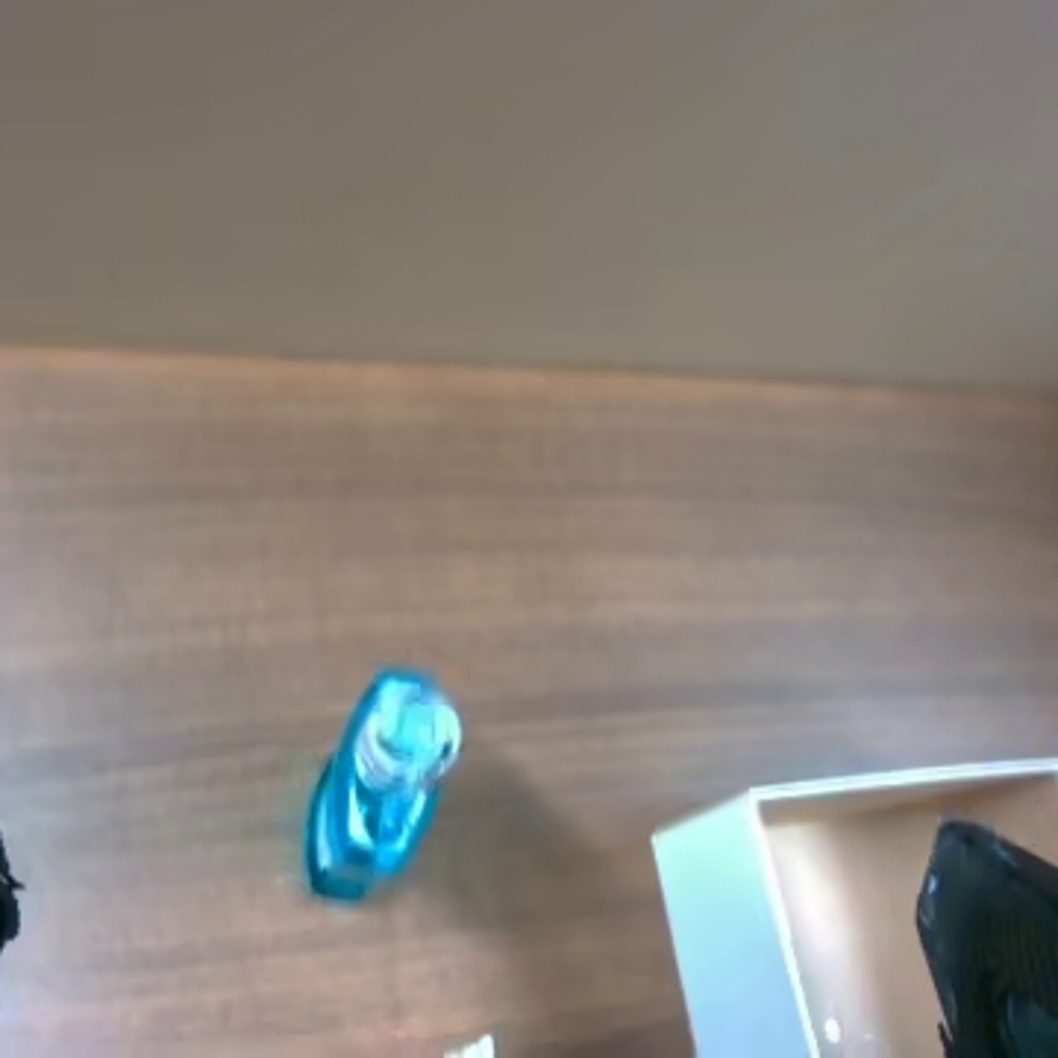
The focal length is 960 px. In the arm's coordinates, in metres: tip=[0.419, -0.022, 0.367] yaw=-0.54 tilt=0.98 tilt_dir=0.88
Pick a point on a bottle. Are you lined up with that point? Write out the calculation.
Bottle: pixel (380, 783)
Going straight down, the gripper lands at: (273, 1013)
Gap right in the picture ~ 0.021 m
Gap up in the picture ~ 0.065 m
Picture right, in the arm's axes = (cos(yaw), sin(yaw)) = (cos(-0.54), sin(-0.54)) = (0.858, -0.514)
Picture up, in the arm's axes = (-sin(yaw), cos(yaw)) = (0.514, 0.858)
Move = gap right * picture right + gap up * picture up = 0.021 * (0.858, -0.514) + 0.065 * (0.514, 0.858) = (0.051, 0.045) m
New position = tip + move = (0.419, -0.022) + (0.051, 0.045) = (0.470, 0.023) m
Length of the move = sqrt(0.051**2 + 0.045**2) = 0.068 m
Lined up (within 0.02 m)? 0.068 >= 0.02, so no
